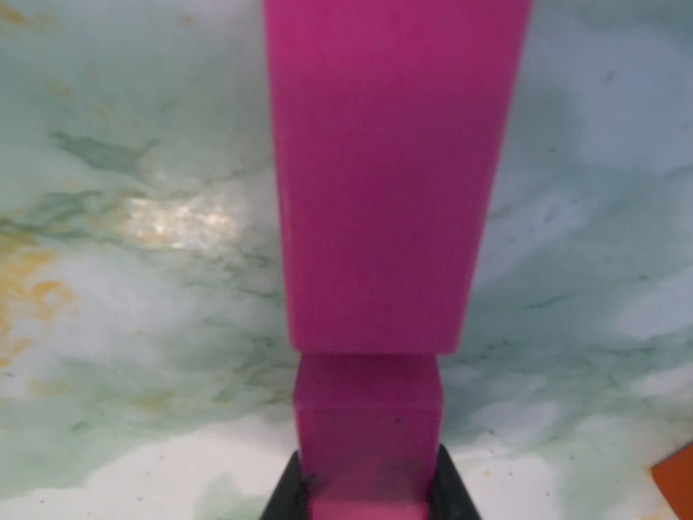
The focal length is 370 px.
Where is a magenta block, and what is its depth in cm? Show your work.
Pixel: (366, 400)
Edges: (301, 458), (435, 460)
Apparent size = sqrt((435 - 301)^2 + (460 - 458)^2) = 134 px
Actual size: about 2.7 cm
Depth = focal length * actual size / apparent size = 370 * 2.7 / 134 = 7.5 cm
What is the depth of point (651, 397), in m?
0.093
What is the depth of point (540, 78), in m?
0.057
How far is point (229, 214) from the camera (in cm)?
6.6
